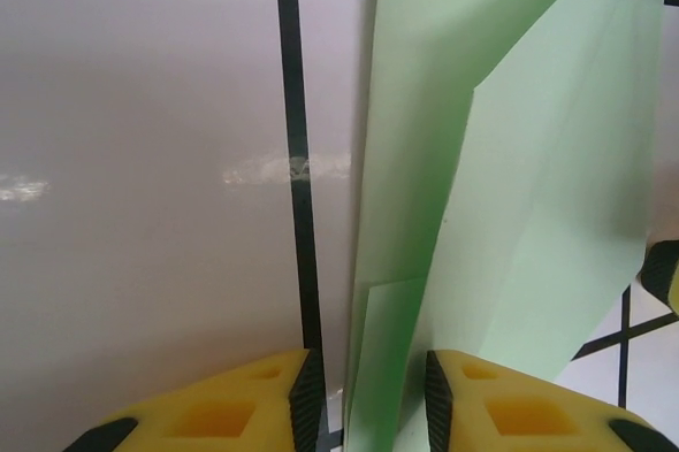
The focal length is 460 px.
Along the tool's pointing axis, how far past the tip is the paper at column 518, row 213? Tell me briefly.
=> The paper at column 518, row 213 is 1.3 inches ahead.
Horizontal and vertical move so the jaws point at the paper at column 518, row 213? Tell me briefly.
=> I'd say 1.4 inches right and 0.8 inches up.
